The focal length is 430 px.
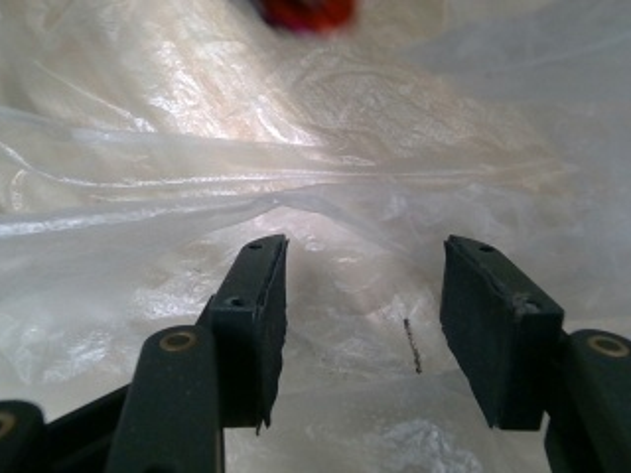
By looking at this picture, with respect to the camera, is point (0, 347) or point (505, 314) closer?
point (505, 314)

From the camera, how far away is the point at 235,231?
144 millimetres

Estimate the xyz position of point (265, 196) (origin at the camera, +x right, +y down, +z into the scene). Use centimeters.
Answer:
(-1.7, -1.4, 14.5)

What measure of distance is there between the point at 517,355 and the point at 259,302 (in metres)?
0.045

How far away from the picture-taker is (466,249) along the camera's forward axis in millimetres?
94

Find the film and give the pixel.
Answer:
[204,148]

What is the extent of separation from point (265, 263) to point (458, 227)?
0.237 ft

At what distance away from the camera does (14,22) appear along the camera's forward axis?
6.13 inches

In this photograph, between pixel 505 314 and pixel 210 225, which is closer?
pixel 505 314

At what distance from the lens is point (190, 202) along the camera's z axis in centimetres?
13.9

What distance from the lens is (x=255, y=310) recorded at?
7.3 cm

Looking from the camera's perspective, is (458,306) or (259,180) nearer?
(458,306)

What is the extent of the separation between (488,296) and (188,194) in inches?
3.87

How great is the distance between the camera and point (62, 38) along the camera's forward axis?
155 millimetres

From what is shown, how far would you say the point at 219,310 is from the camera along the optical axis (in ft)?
0.239

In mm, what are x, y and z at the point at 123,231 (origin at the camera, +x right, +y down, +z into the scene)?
(-59, -1, 131)

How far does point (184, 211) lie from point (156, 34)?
0.217ft

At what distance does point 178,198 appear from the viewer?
5.50 inches
